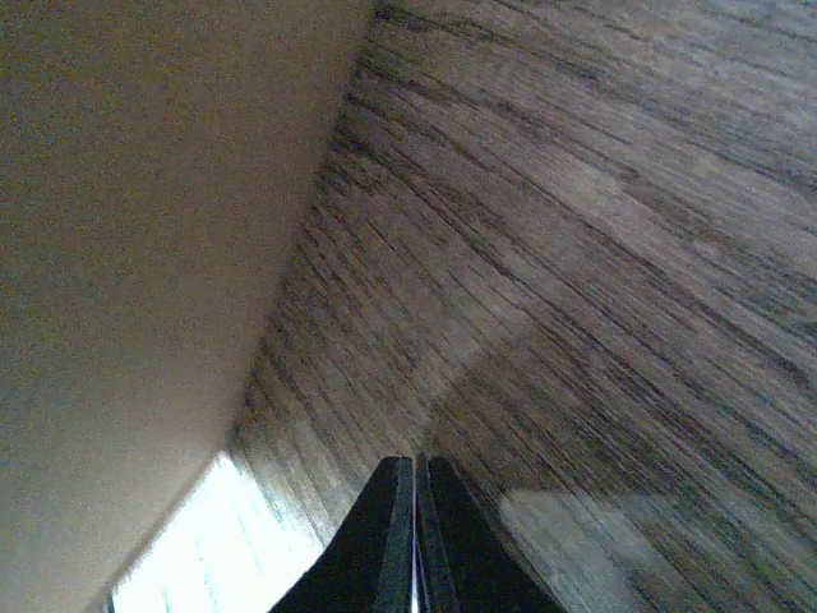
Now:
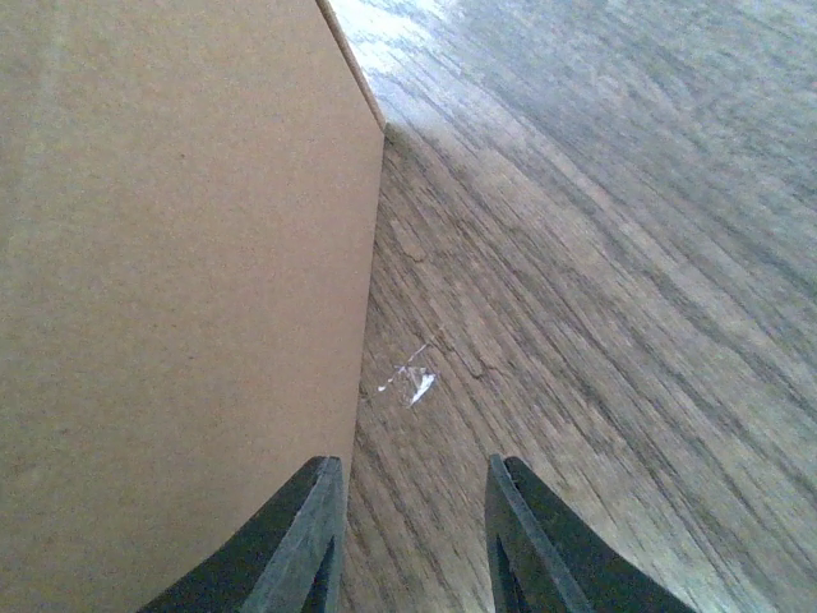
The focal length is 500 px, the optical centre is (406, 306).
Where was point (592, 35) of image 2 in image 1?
out of view
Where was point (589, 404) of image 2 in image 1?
[361, 157]
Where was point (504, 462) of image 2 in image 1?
on the gripper
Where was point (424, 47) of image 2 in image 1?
out of view
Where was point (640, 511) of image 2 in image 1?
[407, 224]
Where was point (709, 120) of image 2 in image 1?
out of view
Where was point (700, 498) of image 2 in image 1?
[442, 179]
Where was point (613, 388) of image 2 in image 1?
[373, 130]
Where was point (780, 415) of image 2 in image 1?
[479, 59]
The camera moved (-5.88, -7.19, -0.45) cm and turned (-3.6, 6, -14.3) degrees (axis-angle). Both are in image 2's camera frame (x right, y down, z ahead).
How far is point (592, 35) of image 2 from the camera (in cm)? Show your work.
In image 1: out of view, so can't triangulate
Depth by eye: about 14.0 cm
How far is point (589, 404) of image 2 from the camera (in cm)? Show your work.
In image 1: (361, 157)
Lens distortion: small
Without the rotation = (361, 157) rotated by (3.6, -6, 14.3) degrees = (350, 107)
Shift in y = 107 - 404 = -297 px
Pixels from centre = 107 - 306 = -199 px
Depth = (focal length * move down - pixels from centre * move ahead) / shift = (500 * (-7.19) - (-199) * (-0.45)) / (-297) = (-3595 - 89.55) / (-297) = -3684.55 / (-297) = 12.4 cm
